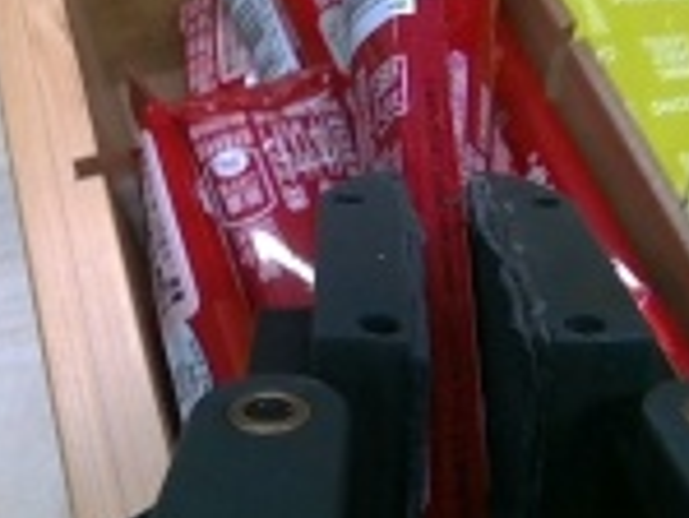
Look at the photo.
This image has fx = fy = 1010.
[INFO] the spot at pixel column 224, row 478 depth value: 0.065 meters
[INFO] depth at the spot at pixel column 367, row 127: 0.119 meters
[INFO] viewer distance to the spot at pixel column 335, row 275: 0.086 meters
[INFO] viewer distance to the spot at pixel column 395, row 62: 0.117 meters
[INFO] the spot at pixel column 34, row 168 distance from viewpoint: 0.135 meters
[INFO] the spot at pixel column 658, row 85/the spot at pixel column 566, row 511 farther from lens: the spot at pixel column 658, row 85
